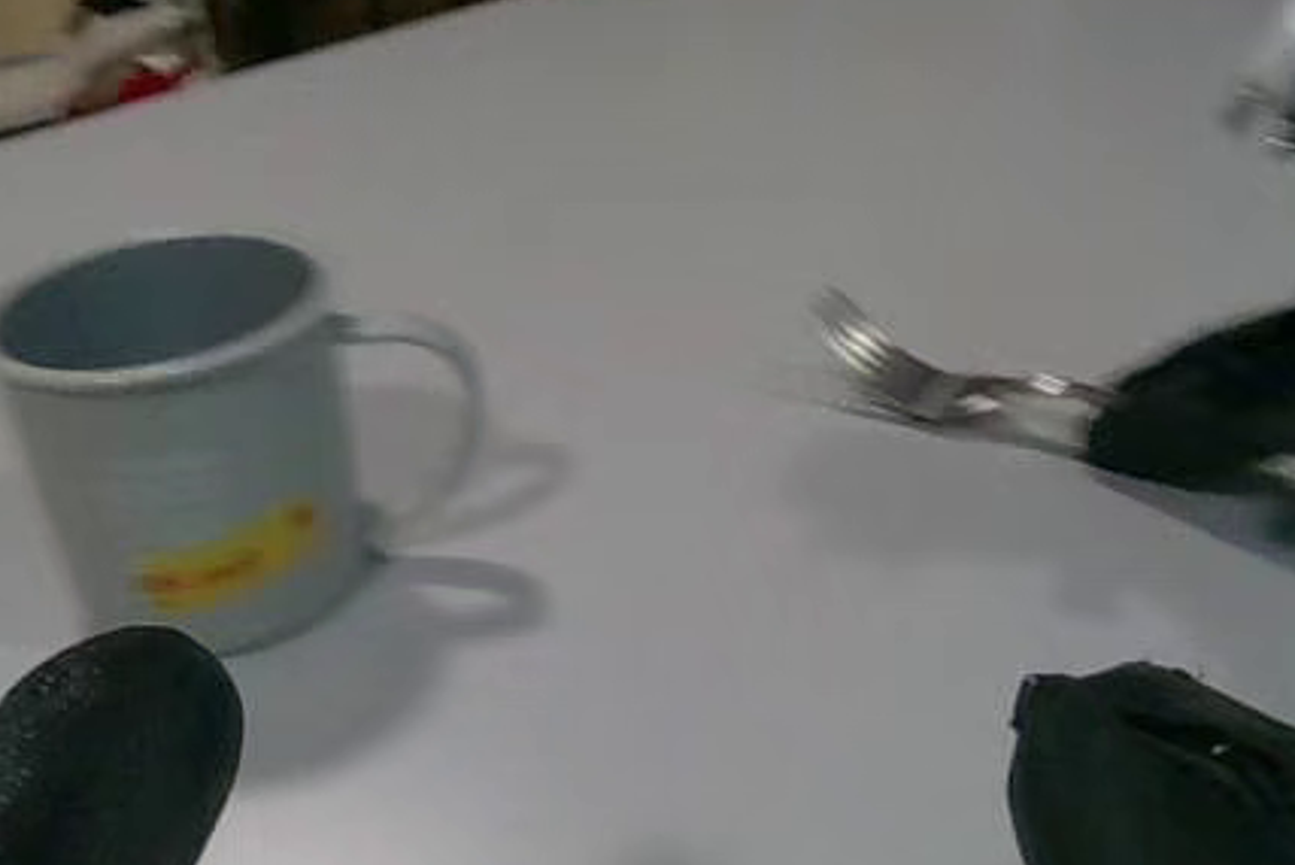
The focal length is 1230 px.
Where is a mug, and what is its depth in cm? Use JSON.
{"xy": [198, 414], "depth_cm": 25.0}
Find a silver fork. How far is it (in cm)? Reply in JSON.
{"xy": [902, 383], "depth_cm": 37.1}
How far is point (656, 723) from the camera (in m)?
0.27
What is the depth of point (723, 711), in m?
0.28
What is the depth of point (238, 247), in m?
0.30
